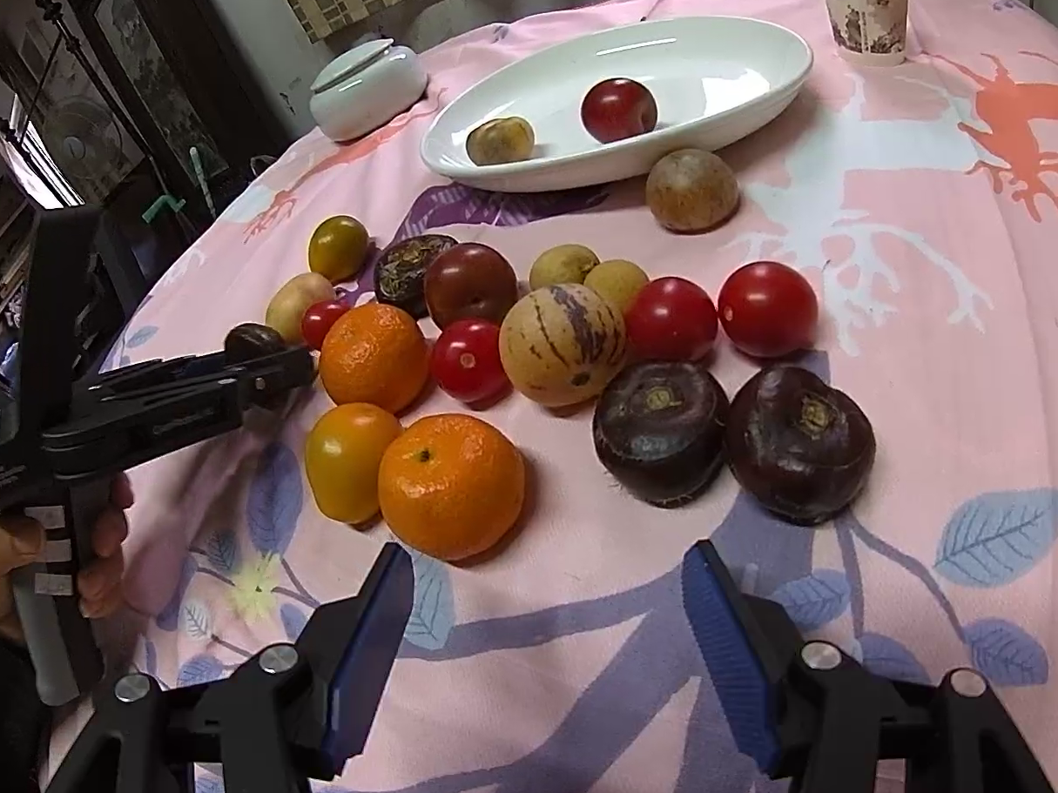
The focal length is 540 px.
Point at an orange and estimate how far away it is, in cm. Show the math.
Pixel: (454, 473)
Endpoints: (400, 436), (501, 537)
Apparent size = √((501 - 400)² + (537 - 436)²) = 143 px
True size ≈ 4.2 cm
Depth = focal length × true size / apparent size = 540 × 4.2 / 143 = 15.9 cm
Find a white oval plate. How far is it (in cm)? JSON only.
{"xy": [720, 77], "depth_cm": 29.1}
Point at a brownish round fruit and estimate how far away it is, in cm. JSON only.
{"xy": [690, 187], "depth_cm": 20.1}
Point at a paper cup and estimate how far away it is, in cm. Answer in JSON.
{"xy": [865, 26], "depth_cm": 23.4}
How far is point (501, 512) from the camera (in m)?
0.15
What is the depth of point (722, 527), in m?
0.14
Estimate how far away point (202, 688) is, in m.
0.07
